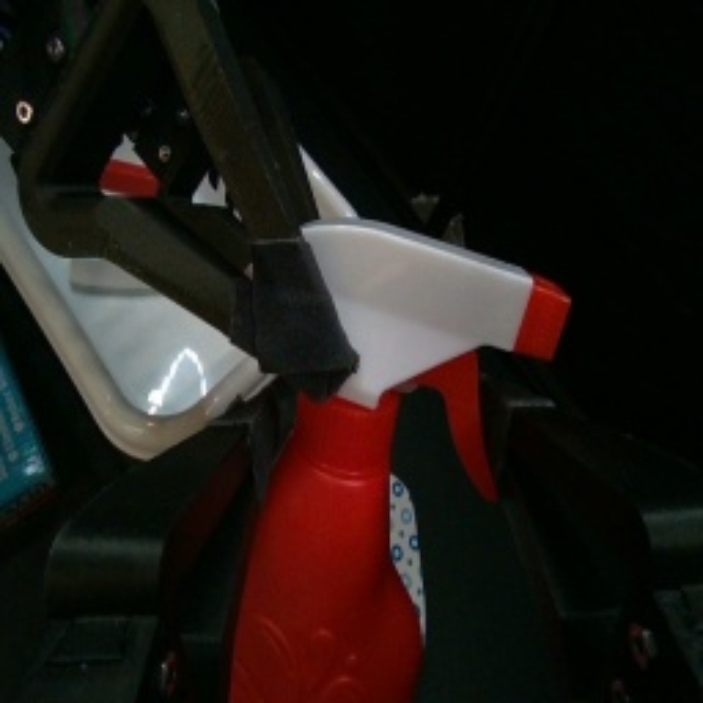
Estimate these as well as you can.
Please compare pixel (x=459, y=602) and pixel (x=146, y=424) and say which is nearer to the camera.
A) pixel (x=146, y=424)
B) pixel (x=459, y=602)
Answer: A)
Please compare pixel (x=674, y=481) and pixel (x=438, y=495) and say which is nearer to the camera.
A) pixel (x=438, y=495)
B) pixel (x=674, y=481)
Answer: B)
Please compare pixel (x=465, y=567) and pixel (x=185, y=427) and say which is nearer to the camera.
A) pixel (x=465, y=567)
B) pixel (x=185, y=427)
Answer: B)
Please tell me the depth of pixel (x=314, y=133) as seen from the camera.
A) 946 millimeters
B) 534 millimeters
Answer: B)
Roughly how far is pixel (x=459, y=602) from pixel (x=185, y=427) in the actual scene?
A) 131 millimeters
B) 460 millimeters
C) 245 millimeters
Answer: C)
